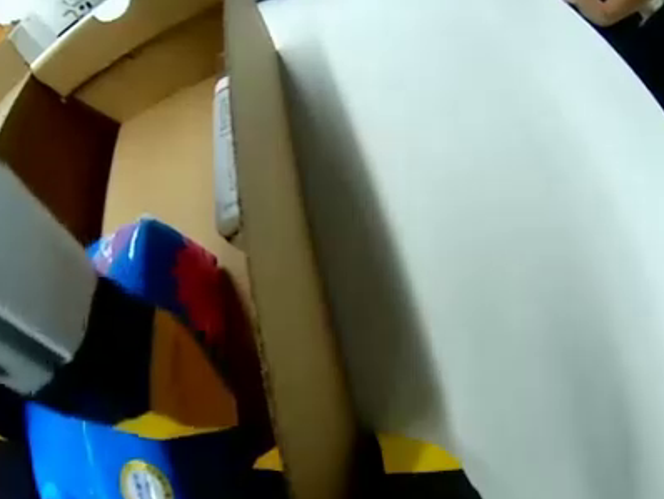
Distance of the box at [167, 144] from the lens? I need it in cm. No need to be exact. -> 20 cm.
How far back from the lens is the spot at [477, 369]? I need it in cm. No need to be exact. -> Estimated at 12 cm.
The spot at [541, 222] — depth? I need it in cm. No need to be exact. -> The spot at [541, 222] sits about 14 cm away.
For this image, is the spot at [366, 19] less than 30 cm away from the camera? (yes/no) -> yes
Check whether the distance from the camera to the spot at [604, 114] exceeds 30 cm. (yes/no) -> no
